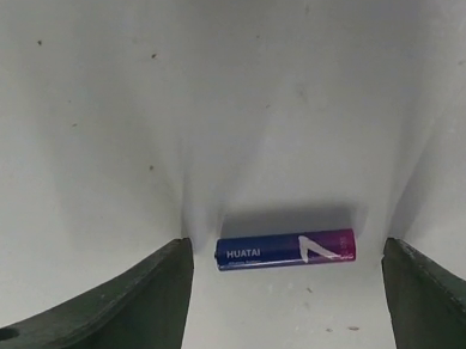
Operator: what depth is the dark blue-purple battery near (302, 249) at
Use m. Answer in a sentence.
Robot: The distance between the camera and the dark blue-purple battery near (302, 249) comes out to 0.144 meters.
Operator: wondering how long the dark blue-purple battery near (302, 249) is
Use m. Answer in a sentence.
Robot: The longest visible dimension of the dark blue-purple battery near (302, 249) is 0.043 meters.
